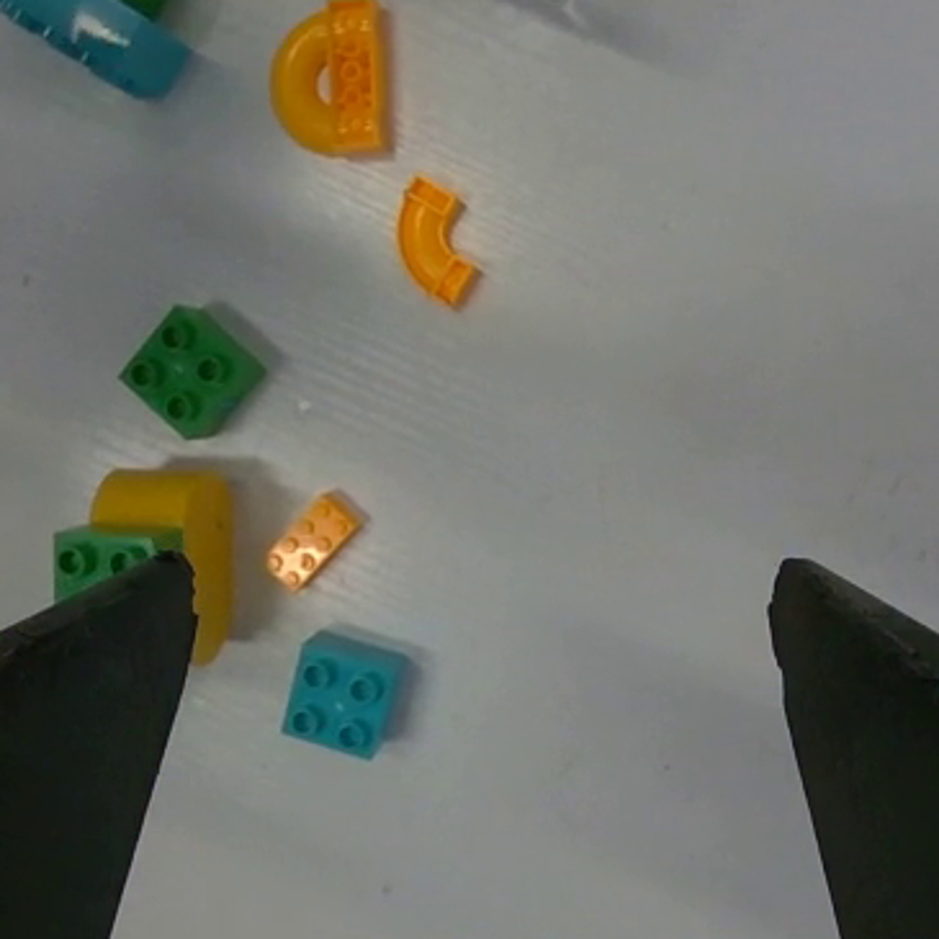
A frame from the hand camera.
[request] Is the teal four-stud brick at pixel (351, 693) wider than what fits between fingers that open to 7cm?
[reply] no
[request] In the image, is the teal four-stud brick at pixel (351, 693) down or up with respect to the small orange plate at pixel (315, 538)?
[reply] down
